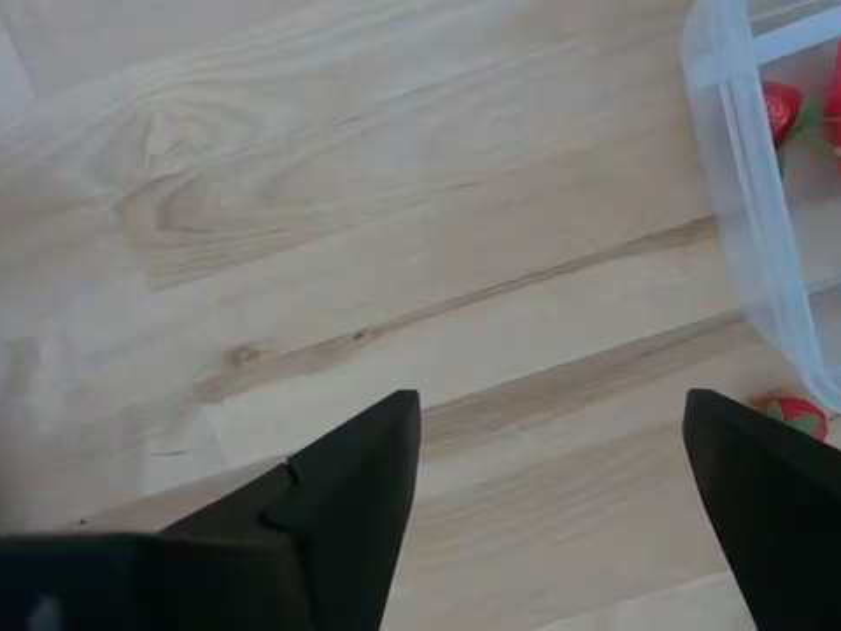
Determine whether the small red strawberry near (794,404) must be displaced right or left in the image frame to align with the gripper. Left.
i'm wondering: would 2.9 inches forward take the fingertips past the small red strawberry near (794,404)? Nope.
